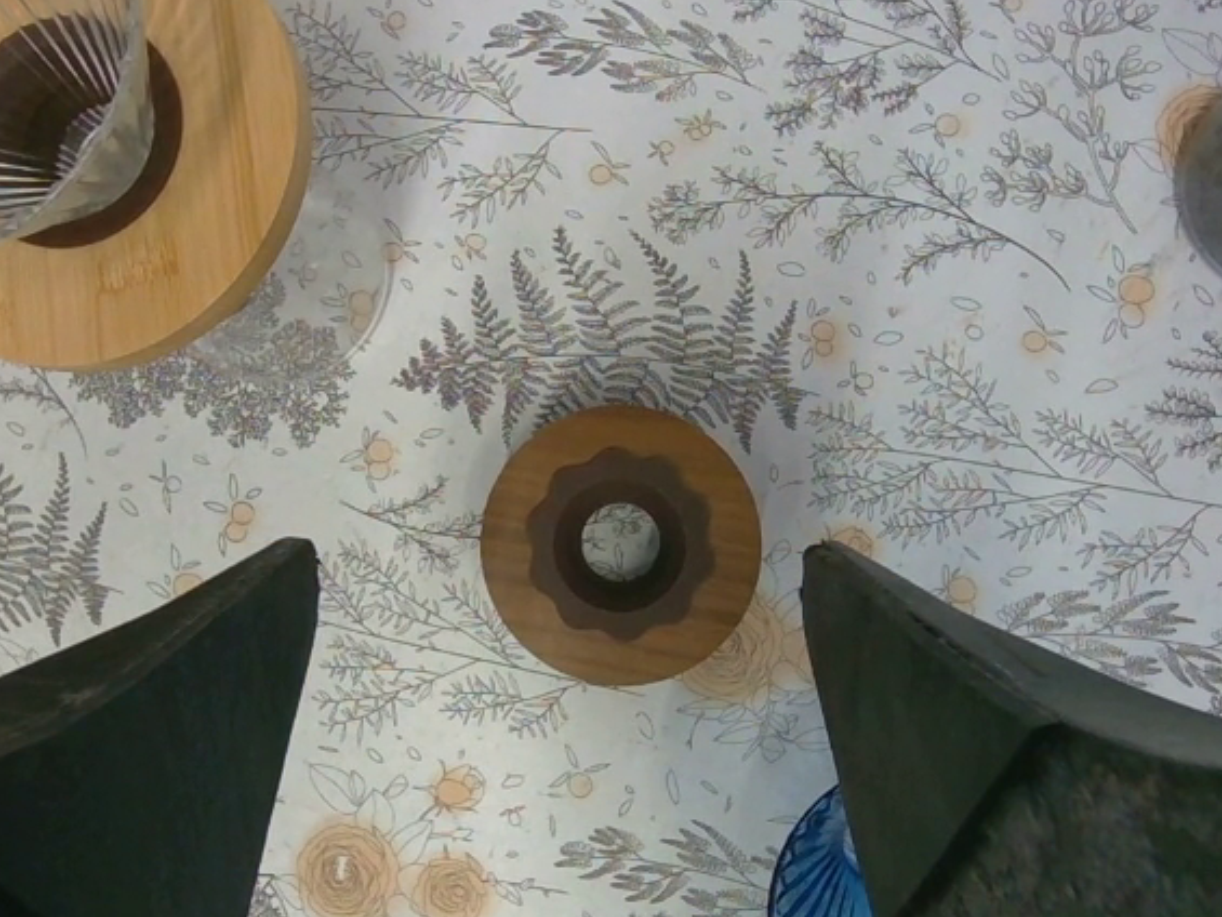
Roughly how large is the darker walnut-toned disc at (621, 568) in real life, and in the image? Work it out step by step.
Real size ≈ 9.8 cm
Opposite edges: (621, 407), (621, 684)
Size in pixels = 684 − 407 = 277 px
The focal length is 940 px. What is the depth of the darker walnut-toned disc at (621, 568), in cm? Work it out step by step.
Depth = focal length × real size / size in pixels = 940 × 9.8 / 277 = 33.3 cm
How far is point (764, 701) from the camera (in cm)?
35.0
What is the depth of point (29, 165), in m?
0.24
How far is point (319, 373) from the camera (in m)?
0.37
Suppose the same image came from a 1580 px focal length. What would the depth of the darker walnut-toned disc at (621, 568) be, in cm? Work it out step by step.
Depth = focal length × real size / size in pixels = 1580 × 9.8 / 277 = 55.9 cm
